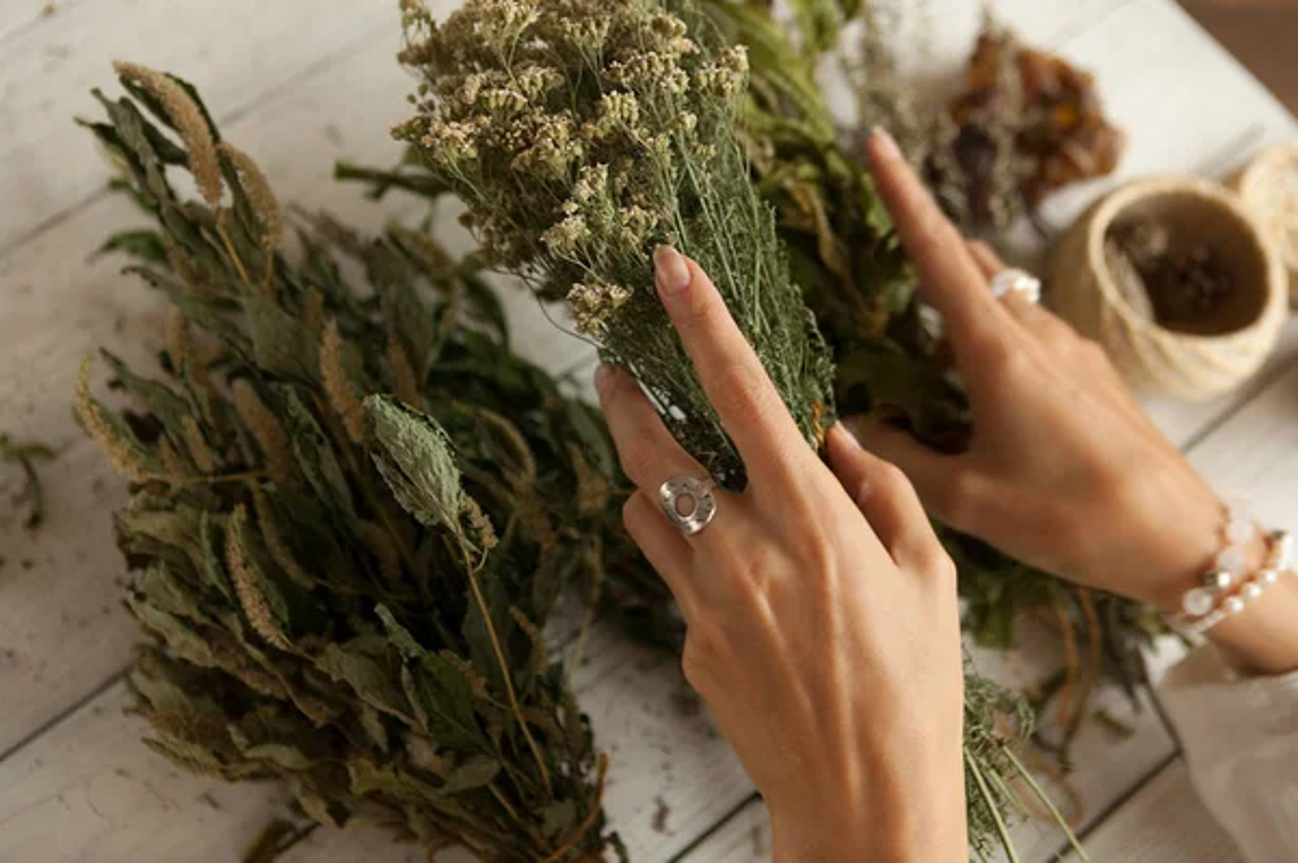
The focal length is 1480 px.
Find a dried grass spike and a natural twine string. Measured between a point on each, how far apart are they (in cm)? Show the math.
Dried grass spike: at (182, 126), depth ≈ 47.1 cm
Natural twine string: at (1132, 316), depth ≈ 57.4 cm
Gap in the image plane ≈ 33.9 cm
Depth gap = 57.4 - 47.1 = 10.3 cm
Straight-line distance = sqrt(gap in the image plane^2 + depth gap^2) = sqrt(33.9^2 + 10.3^2) = 35.4 cm
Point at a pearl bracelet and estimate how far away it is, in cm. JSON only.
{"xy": [1223, 580], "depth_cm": 53.1}
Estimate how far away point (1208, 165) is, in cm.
64.8
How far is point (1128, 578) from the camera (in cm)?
53.2
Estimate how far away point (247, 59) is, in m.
0.601
